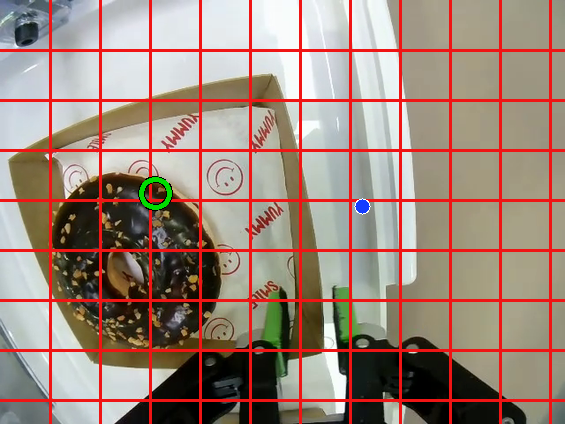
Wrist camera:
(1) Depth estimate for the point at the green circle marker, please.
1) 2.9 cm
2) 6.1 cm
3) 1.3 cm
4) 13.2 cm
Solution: 4)
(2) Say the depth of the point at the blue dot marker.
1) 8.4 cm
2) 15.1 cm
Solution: 2)
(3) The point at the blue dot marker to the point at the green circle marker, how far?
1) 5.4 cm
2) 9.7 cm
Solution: 2)
